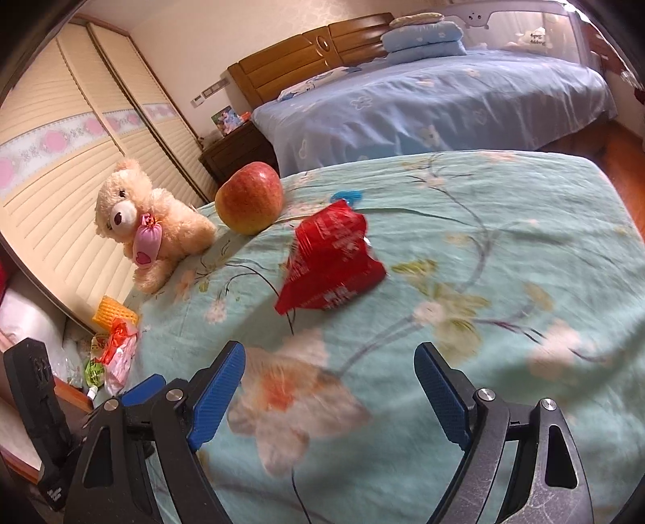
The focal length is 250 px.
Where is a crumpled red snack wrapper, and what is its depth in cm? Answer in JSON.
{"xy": [329, 262], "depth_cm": 14.7}
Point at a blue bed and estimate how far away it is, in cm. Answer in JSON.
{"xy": [423, 105], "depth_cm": 32.2}
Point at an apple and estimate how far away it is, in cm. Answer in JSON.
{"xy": [250, 198], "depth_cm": 24.6}
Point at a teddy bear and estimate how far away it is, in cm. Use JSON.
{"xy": [145, 226], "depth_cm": 26.9}
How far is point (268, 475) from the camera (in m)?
0.109
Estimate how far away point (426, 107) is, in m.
0.322
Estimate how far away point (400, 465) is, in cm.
9.0
